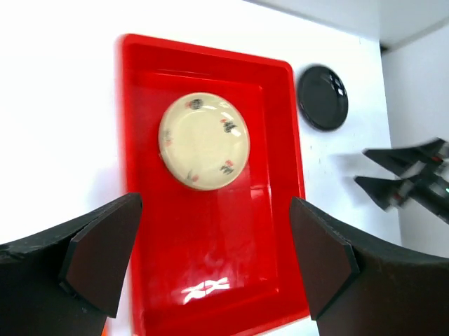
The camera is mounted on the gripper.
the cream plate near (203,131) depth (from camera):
440 millimetres
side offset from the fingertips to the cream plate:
29 millimetres left
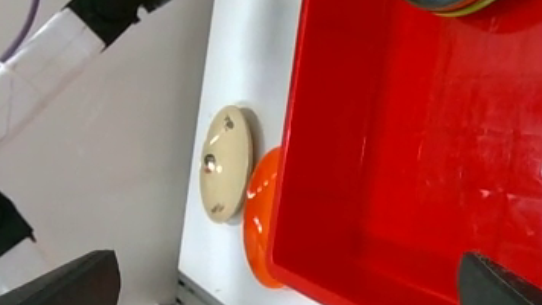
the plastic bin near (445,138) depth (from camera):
450 millimetres
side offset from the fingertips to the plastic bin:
107 millimetres right
